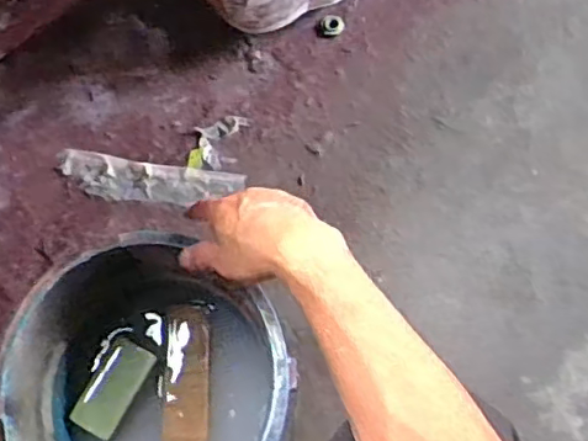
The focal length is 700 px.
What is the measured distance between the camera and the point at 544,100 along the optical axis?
0.89m

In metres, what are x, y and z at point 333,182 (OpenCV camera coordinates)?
(0.050, -0.047, 0.884)

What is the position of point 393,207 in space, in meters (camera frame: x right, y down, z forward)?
(0.122, -0.016, 0.859)

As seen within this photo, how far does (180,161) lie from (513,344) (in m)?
0.48

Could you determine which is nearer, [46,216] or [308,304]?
[308,304]

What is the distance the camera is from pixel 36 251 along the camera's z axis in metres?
0.92

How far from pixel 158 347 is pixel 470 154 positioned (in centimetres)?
44.8

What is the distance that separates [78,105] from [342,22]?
15.36 inches

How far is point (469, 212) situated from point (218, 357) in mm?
350

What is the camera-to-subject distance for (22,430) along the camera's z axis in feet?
2.04

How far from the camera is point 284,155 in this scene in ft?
3.04

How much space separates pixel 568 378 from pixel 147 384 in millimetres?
447

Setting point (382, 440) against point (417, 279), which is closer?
point (382, 440)

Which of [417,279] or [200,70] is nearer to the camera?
[417,279]

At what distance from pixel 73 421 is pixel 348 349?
362 millimetres

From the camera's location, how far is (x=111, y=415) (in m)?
0.70

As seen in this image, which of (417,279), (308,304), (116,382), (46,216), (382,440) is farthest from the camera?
(46,216)

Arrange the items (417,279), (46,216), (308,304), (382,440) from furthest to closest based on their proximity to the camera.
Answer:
(46,216) → (417,279) → (308,304) → (382,440)

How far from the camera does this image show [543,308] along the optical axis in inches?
31.47

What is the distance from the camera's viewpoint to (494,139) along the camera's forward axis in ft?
2.90

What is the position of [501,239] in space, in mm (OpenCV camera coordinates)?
(245, 23, 836)

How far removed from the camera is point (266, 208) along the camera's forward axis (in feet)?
1.83

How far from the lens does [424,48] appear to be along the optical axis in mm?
942
